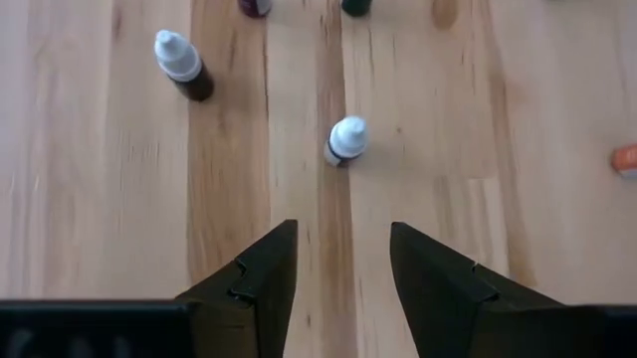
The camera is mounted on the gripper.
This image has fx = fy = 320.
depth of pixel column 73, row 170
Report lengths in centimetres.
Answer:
16.7
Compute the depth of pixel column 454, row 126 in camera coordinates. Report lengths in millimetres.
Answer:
190
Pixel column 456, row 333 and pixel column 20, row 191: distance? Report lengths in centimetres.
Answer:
20.9
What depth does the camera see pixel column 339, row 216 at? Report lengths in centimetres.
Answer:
17.7
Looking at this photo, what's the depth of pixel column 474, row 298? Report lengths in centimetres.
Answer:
6.1
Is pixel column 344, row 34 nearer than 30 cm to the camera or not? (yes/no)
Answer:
Yes.
